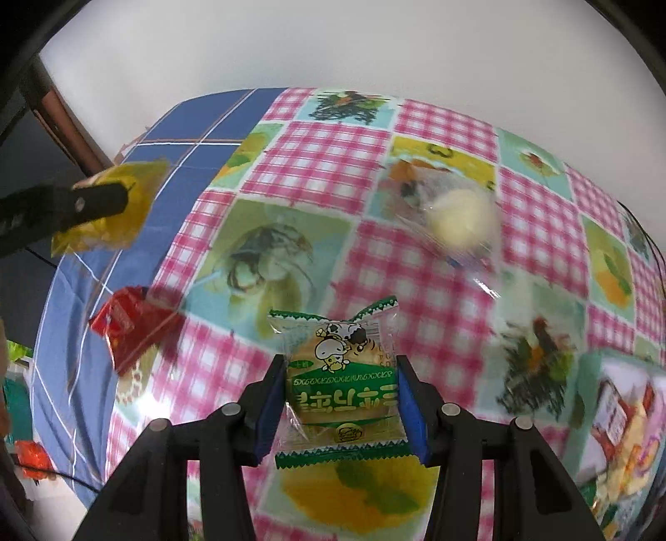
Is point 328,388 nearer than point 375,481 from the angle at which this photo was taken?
Yes

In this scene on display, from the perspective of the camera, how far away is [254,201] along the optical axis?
8.68 inches

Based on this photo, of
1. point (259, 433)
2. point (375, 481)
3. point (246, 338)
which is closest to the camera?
point (259, 433)

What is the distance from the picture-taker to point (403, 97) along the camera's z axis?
26.3 centimetres

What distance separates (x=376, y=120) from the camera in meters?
0.246

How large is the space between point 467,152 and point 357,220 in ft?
0.516

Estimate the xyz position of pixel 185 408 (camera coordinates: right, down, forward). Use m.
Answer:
(-0.120, 0.092, 0.162)

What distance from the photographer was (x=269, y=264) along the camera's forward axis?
198 mm

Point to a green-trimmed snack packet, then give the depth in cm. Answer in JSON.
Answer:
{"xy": [339, 383], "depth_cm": 10.1}

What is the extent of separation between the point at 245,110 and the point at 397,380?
39.2cm

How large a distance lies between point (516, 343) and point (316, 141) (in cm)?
27.3

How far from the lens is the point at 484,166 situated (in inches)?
8.49

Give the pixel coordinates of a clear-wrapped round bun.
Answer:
[458, 225]

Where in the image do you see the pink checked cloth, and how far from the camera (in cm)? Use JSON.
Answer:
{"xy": [333, 166], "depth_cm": 22.6}

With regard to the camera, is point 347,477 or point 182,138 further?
point 182,138

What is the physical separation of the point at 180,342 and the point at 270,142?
23.0 centimetres

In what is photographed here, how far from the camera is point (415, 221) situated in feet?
0.660

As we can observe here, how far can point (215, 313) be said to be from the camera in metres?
0.187

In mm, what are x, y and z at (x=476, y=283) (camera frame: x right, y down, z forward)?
(110, -7, 182)

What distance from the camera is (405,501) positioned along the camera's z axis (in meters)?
0.132
